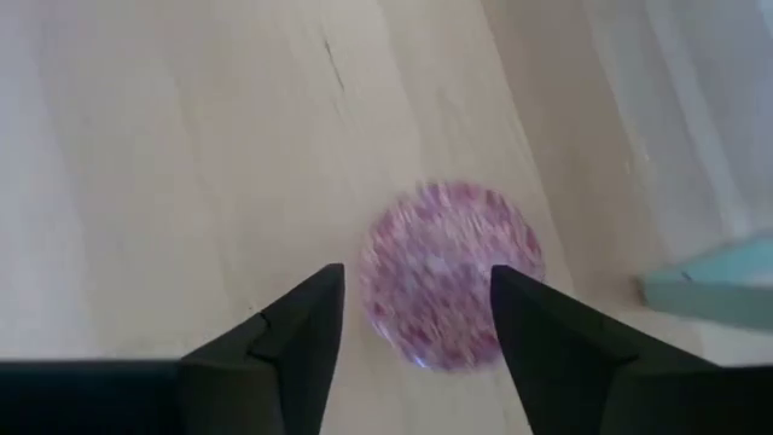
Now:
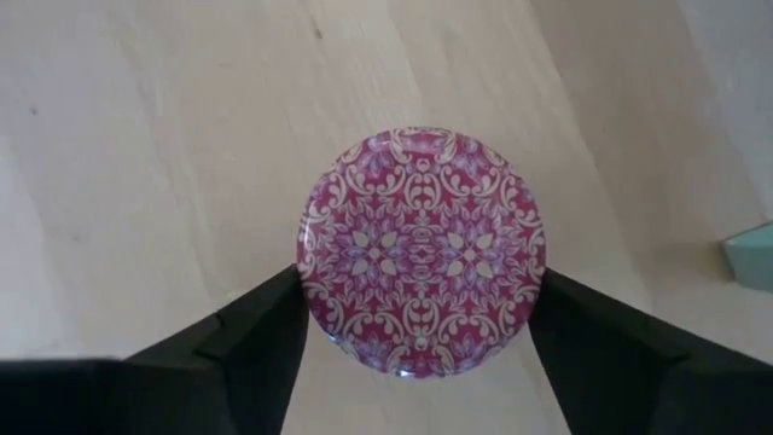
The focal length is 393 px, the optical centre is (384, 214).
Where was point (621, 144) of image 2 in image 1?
[571, 197]
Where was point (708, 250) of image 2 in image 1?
[628, 282]
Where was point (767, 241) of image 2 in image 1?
[668, 276]
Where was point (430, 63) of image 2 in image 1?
[434, 122]
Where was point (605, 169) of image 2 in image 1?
[559, 215]
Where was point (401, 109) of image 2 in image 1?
[410, 155]
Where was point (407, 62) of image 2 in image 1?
[417, 119]
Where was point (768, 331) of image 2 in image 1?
hidden
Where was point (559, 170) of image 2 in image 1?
[525, 213]
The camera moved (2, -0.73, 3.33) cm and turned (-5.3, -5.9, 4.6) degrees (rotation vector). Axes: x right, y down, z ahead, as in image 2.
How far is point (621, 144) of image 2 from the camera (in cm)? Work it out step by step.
In image 1: (571, 197)
Lens distortion: small
Without the rotation = (571, 197) rotated by (5.3, 5.9, -4.6) degrees = (622, 141)
Disparity in y = 141 - 144 = -3 px, too small to triangulate
Depth by eye: about 13.3 cm
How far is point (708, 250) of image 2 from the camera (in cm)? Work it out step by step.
In image 1: (628, 282)
Lens distortion: small
Without the rotation = (628, 282) rotated by (5.3, 5.9, -4.6) degrees = (689, 226)
Disparity in y = 226 - 250 = -24 px
Pixels from centre = 226 - 214 = 12 px
Depth = (focal length * move down - pixels from centre * move ahead) / disparity = (393 * (-0.73) - 12 * 3.33) / (-24) = (-286.89 - 39.96) / (-24) = -326.85 / (-24) = 13.6 cm
